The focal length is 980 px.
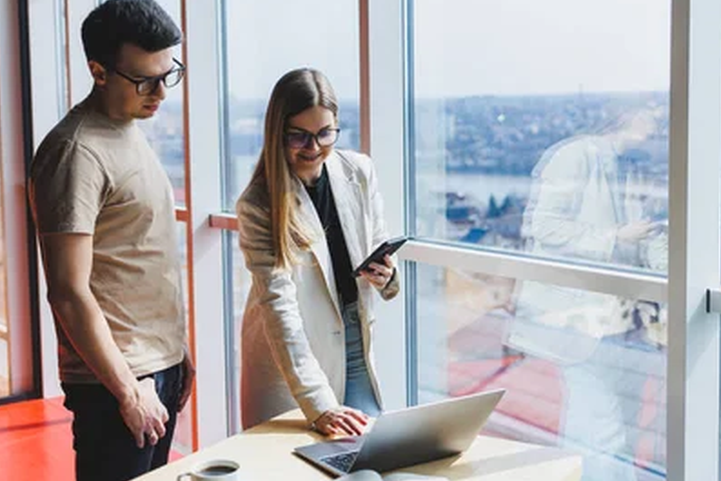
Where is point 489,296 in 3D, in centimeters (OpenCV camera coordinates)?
(43, 19, 327)

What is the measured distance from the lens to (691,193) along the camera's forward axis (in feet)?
8.00

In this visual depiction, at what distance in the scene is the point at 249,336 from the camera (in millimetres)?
2623

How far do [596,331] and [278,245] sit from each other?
3.53 feet

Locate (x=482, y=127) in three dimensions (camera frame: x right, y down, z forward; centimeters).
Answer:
(41, -38, 324)

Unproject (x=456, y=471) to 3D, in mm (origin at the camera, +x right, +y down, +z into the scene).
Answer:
(194, 464, 1988)

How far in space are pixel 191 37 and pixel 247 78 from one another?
1.01 feet

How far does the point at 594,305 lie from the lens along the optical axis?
2939 millimetres

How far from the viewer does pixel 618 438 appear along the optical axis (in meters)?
2.99

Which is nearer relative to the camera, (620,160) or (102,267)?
(102,267)

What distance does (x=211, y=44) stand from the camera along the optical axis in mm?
4435

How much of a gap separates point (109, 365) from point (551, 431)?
1.57m

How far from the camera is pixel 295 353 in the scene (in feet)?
7.78

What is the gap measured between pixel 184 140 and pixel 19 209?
1839 millimetres

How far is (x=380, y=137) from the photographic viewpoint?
3.41 meters

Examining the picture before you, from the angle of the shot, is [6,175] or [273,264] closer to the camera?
[273,264]

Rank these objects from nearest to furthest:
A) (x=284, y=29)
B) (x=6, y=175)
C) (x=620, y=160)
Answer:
(x=620, y=160) < (x=284, y=29) < (x=6, y=175)

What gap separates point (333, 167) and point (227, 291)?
216cm

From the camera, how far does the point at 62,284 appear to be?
2.19m

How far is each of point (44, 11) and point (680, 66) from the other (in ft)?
14.2

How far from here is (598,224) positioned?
288 centimetres

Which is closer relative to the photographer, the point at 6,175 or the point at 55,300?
the point at 55,300

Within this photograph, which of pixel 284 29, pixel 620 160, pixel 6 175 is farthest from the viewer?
pixel 6 175
